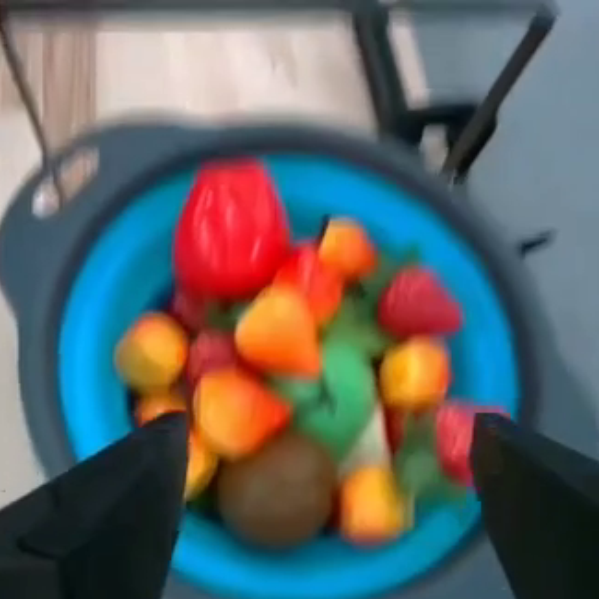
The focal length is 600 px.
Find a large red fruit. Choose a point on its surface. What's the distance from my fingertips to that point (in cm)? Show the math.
Where the fingertips would meet: pixel (333, 438), depth ~ 10.9 cm
Large red fruit: pixel (231, 229), depth ~ 24.5 cm
Ahead = object depth - fingertip depth = 24.5 - 10.9 = 13.6 cm
Right of the fingertips ~ -2.8 cm
Down from the fingertips ~ -6.2 cm
Distance = sqrt(ahead**2 + right**2 + down**2) = sqrt(13.6**2 + (-2.8)**2 + (-6.2)**2) = 15.2 cm
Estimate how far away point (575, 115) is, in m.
1.594
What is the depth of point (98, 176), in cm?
23.4
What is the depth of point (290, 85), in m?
0.425
